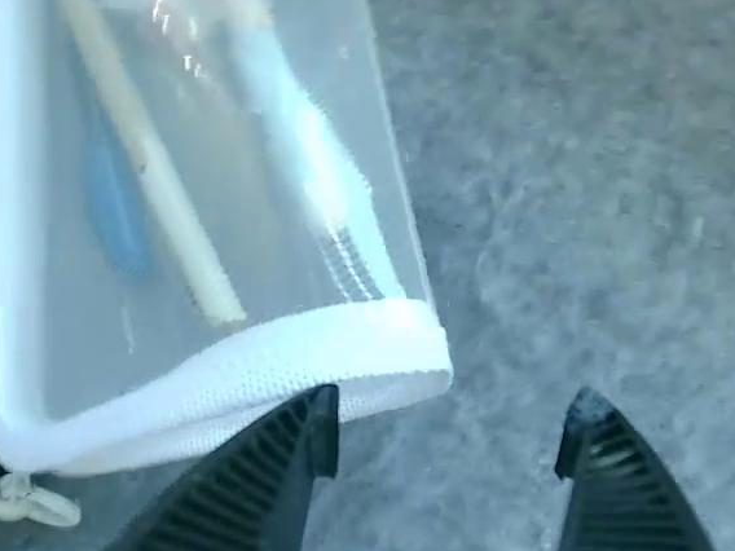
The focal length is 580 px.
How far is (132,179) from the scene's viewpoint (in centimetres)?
19.3

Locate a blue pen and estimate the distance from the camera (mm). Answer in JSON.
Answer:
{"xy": [111, 207], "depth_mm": 191}

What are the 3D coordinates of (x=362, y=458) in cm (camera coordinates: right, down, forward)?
(-0.1, 5.7, 18.1)

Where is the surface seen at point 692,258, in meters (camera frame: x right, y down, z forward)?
(0.113, -0.006, 0.200)

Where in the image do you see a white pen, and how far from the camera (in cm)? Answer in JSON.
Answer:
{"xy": [290, 105], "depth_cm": 20.2}

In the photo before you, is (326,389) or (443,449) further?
(443,449)

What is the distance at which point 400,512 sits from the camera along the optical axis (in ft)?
0.584

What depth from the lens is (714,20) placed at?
0.729 feet

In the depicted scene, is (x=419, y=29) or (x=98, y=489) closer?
(x=98, y=489)

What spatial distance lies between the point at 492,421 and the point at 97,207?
144 mm

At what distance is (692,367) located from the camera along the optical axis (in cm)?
19.1

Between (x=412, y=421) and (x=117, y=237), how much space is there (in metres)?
0.111

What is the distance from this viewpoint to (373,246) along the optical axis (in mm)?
193

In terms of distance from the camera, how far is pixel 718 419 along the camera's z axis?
0.616ft

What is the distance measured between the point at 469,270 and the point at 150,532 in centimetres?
13.7

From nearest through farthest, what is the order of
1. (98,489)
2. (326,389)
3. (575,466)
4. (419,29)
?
(575,466), (326,389), (98,489), (419,29)

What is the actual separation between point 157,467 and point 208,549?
0.353ft

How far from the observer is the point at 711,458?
18.5 centimetres

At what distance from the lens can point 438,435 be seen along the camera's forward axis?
18.4 cm
